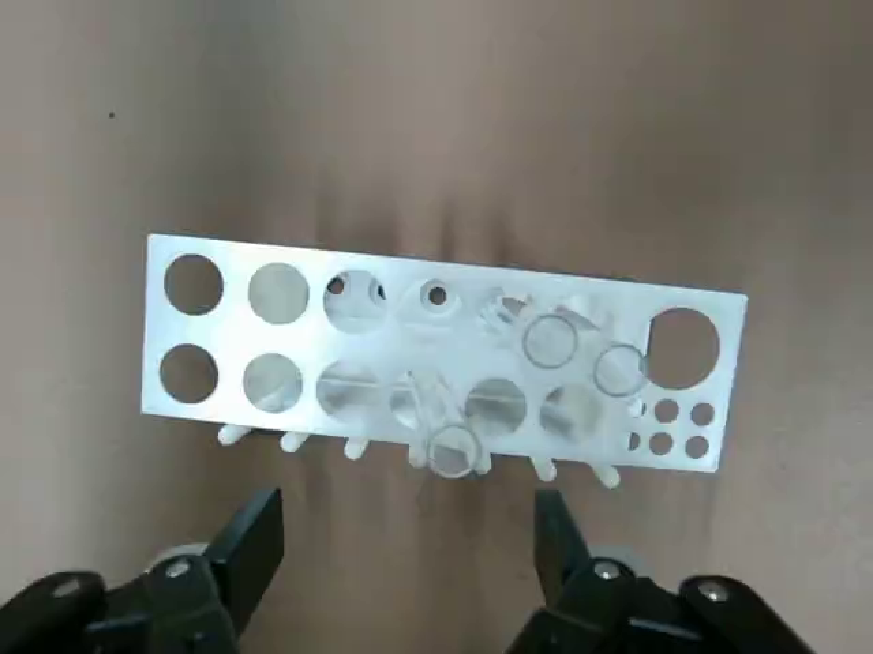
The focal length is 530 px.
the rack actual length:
22 cm
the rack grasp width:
8 cm
